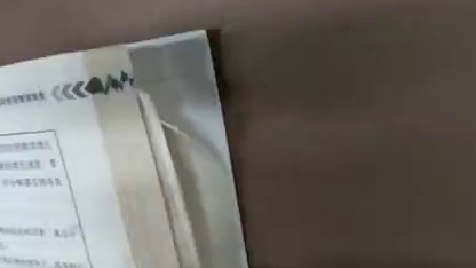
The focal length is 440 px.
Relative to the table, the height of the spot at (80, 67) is 2.0 centimetres.
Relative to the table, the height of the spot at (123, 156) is 1.8 centimetres.
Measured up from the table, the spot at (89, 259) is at 2.4 centimetres.
